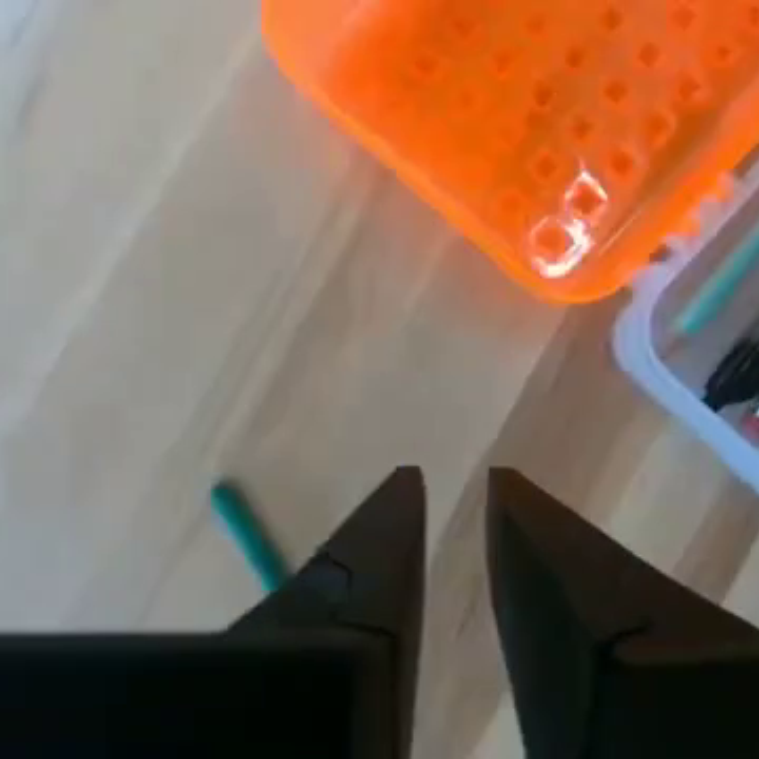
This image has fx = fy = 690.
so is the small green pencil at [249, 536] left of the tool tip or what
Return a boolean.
True

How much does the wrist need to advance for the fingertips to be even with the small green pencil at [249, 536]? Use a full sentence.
Moving straight along its axis, the tool tip reaches the level of the small green pencil at [249, 536] after 8.6 cm.

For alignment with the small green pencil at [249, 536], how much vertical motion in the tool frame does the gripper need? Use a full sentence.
In the wrist camera image, the vertical offset of the small green pencil at [249, 536] from the gripper's pointing line is 6.1 cm down.

